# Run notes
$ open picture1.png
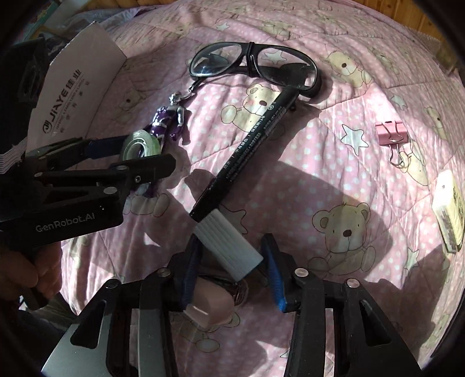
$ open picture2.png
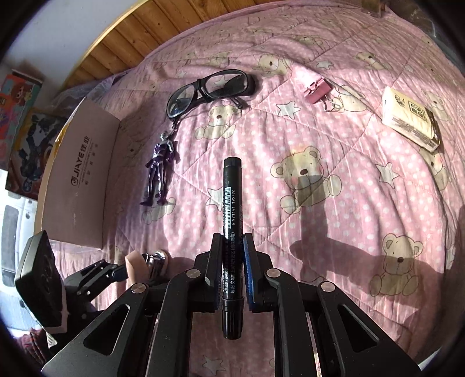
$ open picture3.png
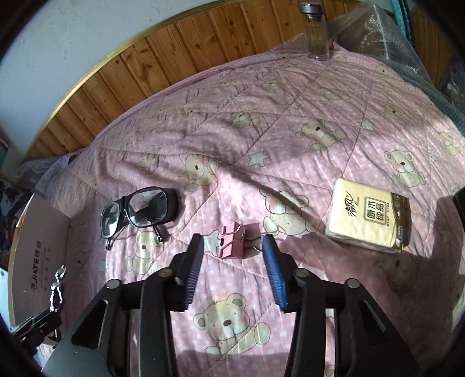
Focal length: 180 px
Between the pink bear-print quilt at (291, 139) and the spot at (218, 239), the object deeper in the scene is the pink bear-print quilt at (291, 139).
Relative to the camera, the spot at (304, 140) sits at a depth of 21 centimetres.
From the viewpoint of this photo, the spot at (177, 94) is 44 centimetres away.
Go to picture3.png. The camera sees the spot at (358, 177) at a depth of 15 centimetres.
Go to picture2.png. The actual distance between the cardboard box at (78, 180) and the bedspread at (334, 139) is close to 38 centimetres.
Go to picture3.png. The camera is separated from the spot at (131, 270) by 18 centimetres.
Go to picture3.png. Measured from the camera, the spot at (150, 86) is 45 centimetres away.
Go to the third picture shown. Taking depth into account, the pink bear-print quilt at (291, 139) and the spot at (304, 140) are 2 centimetres apart.
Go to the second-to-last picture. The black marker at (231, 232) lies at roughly 12 centimetres from the camera.
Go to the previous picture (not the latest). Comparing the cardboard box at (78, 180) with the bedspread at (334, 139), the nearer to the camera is the bedspread.
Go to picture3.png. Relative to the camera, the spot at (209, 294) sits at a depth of 14 centimetres.
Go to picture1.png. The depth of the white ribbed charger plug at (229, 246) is 10 centimetres.
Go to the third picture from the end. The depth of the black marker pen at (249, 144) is 13 centimetres.
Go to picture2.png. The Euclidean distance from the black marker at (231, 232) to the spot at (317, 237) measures 8 centimetres.
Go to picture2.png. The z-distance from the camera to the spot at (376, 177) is 12 centimetres.
